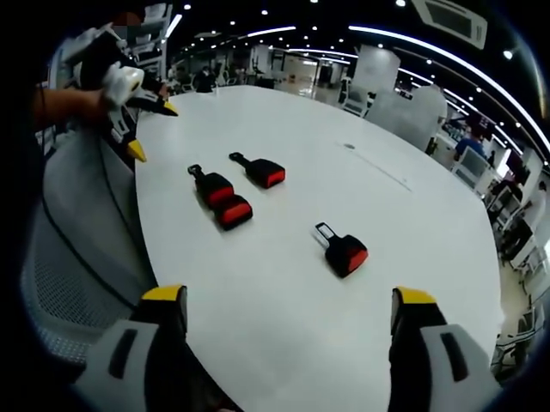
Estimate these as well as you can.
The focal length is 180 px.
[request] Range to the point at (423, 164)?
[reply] Around 0.613 meters.
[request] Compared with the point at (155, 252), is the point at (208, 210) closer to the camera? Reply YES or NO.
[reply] NO.
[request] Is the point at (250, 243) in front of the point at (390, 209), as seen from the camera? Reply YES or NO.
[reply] YES.
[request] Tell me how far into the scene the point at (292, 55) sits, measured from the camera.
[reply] Around 4.098 meters.
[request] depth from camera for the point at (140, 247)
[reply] Around 0.224 meters.
